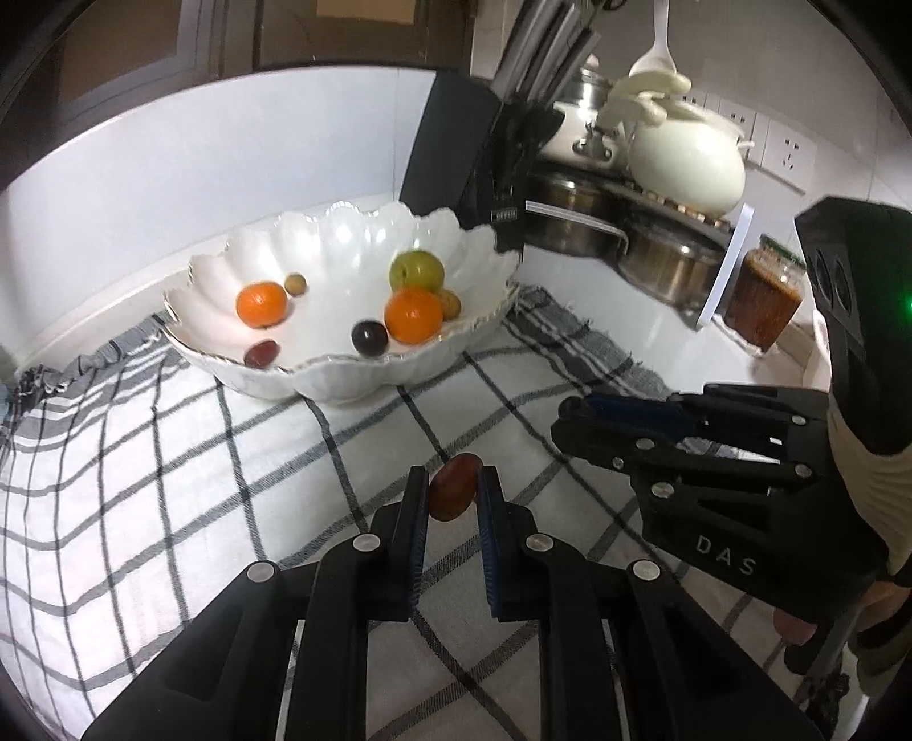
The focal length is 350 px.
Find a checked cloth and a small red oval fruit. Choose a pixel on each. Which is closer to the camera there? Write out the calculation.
Checked cloth: pixel (194, 508), depth ≈ 15.8 cm
Small red oval fruit: pixel (451, 492), depth ≈ 11.9 cm
Compare the depths: 11.9 < 15.8
Closer: small red oval fruit
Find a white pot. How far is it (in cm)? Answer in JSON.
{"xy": [688, 161], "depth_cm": 25.1}
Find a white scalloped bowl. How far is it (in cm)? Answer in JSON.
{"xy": [343, 251], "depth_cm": 34.8}
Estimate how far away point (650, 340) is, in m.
0.323
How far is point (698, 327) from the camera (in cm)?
35.1
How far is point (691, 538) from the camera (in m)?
0.072
